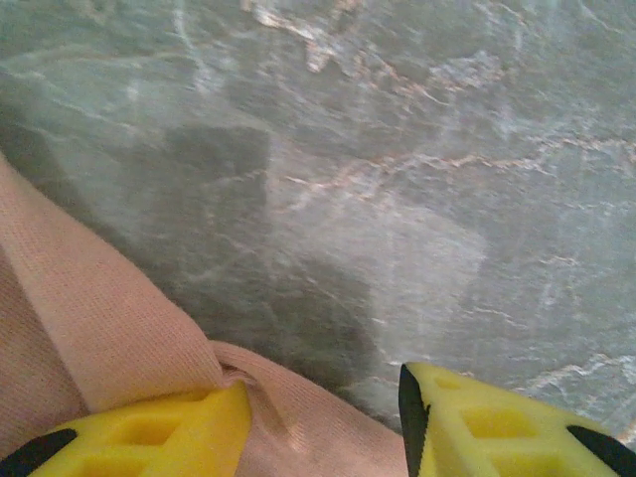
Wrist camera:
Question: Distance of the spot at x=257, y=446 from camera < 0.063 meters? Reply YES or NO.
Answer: NO

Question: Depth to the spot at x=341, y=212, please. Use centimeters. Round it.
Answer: 9 centimeters

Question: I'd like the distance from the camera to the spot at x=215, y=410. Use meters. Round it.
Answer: 0.07 meters

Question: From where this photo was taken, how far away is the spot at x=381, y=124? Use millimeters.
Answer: 94 millimeters

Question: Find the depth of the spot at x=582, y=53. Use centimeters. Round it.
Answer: 11 centimeters

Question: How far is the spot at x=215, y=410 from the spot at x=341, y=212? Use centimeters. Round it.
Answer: 5 centimeters

